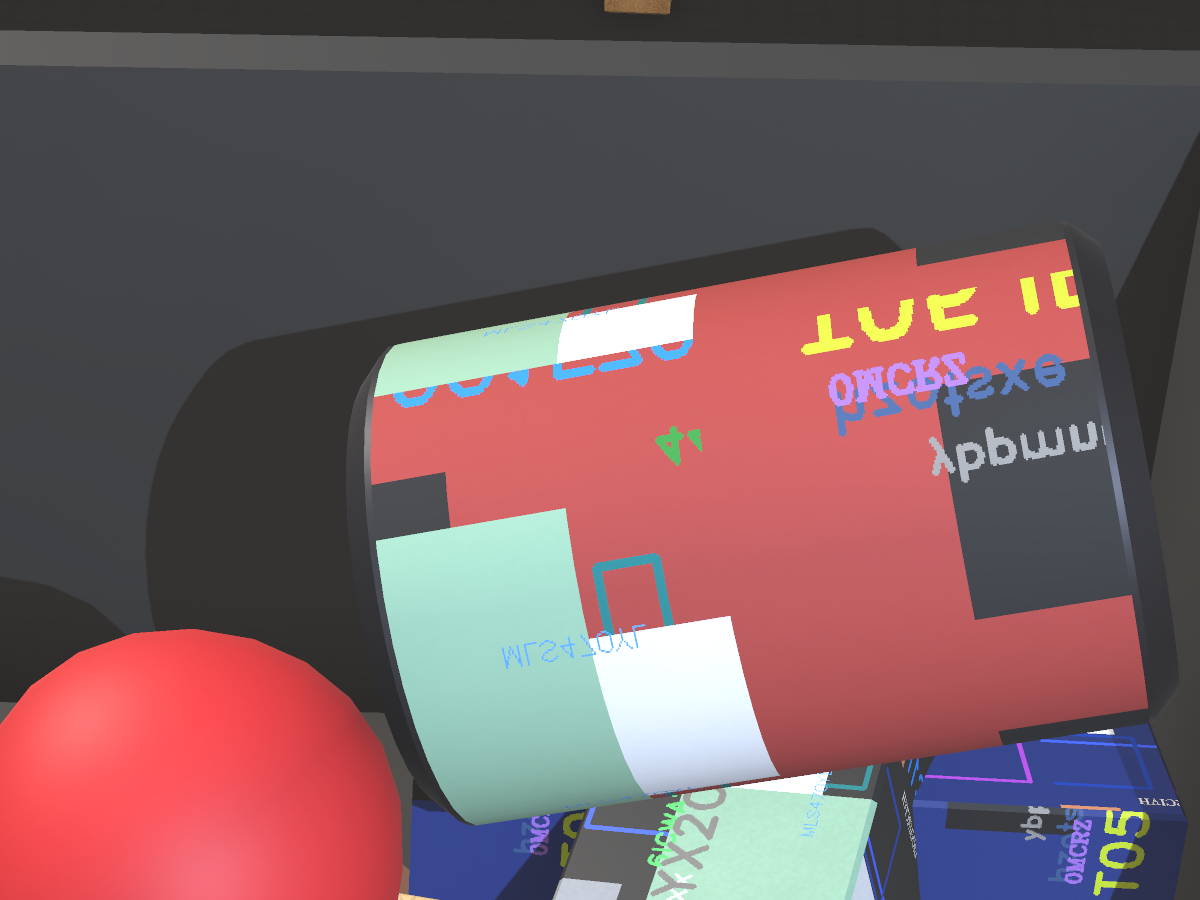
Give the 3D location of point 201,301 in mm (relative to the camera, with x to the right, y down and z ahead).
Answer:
(-77, -29, 485)

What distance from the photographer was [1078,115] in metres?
0.448

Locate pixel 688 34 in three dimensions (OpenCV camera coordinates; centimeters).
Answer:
(8.9, -41.9, 254.1)

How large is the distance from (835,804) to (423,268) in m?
0.147

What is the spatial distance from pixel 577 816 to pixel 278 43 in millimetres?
153

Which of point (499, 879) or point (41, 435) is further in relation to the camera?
point (41, 435)

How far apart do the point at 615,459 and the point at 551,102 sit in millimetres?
125

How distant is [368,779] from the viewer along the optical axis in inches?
13.08

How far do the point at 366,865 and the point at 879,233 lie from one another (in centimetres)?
18.7

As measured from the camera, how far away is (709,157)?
0.458 meters

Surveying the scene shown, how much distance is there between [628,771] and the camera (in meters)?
0.359

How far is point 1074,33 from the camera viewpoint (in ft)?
8.321

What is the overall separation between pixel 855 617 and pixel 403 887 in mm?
180

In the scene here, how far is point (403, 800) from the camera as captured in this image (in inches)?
21.24

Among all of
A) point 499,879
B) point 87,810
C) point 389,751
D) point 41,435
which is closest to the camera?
point 87,810

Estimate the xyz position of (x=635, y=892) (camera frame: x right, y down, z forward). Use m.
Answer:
(0.005, 0.067, 0.379)

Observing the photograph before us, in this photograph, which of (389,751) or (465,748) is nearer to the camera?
(465,748)

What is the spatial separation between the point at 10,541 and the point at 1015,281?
0.261 meters

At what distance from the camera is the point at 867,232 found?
467mm

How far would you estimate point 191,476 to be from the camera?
0.515m

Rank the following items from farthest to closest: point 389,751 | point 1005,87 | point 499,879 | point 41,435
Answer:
point 389,751
point 41,435
point 1005,87
point 499,879

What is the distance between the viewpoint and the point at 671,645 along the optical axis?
34.3 cm
